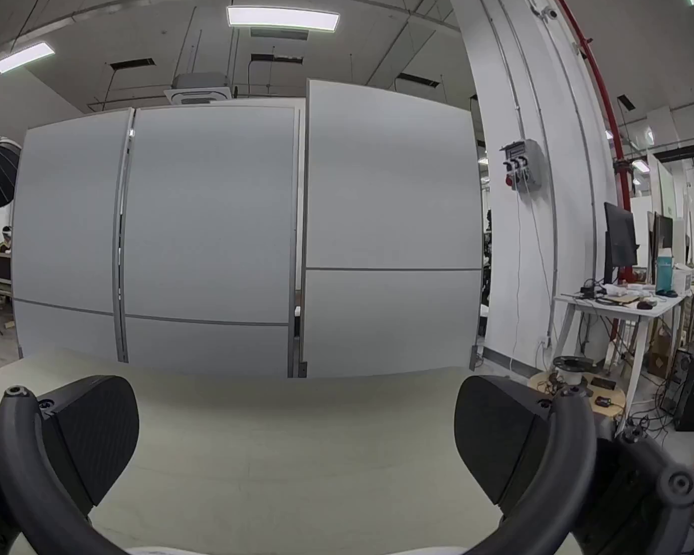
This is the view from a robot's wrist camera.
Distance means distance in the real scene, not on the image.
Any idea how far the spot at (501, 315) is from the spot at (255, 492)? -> 2.49 metres
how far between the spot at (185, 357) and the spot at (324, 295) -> 0.85 metres
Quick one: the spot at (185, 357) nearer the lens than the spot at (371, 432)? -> No
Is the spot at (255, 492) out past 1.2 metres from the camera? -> No
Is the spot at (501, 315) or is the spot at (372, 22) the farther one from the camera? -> The spot at (372, 22)
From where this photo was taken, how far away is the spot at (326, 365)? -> 1.57 metres
